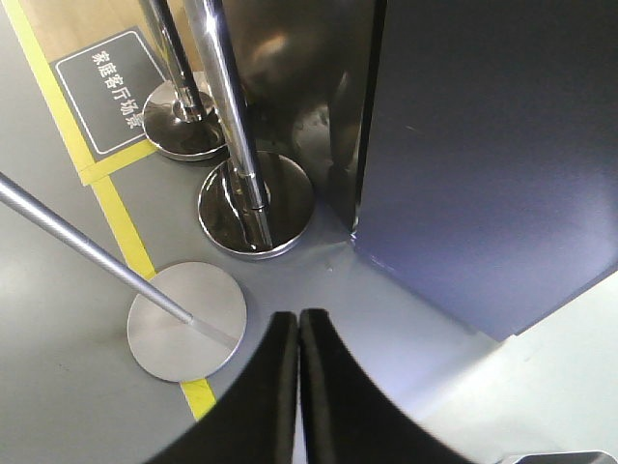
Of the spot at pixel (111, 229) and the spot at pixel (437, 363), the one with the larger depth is the spot at pixel (111, 229).
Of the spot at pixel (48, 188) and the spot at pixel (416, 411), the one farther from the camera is the spot at pixel (48, 188).
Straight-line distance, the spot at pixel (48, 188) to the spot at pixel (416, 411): one hundred nine centimetres.
